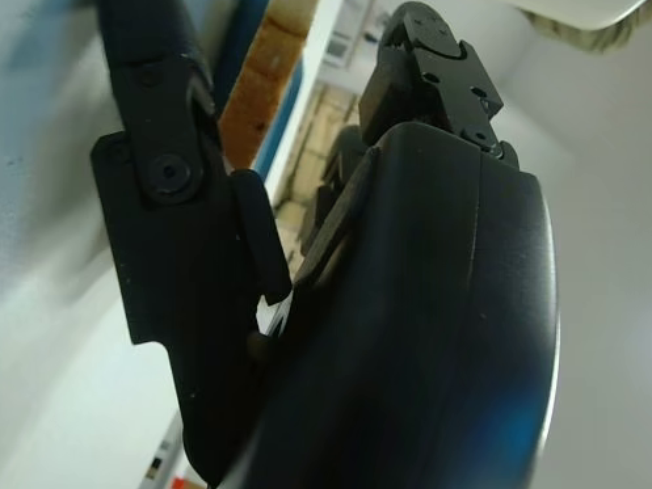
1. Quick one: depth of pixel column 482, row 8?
About 2882 mm from the camera.
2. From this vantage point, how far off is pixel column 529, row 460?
Approximately 69 mm.
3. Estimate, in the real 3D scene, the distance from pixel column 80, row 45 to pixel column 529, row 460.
My estimate is 110 mm.
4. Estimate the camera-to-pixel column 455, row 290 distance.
Roughly 69 mm from the viewpoint.
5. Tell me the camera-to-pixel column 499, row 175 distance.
Somewhere near 83 mm.
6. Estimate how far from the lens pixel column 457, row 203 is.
I'd estimate 76 mm.
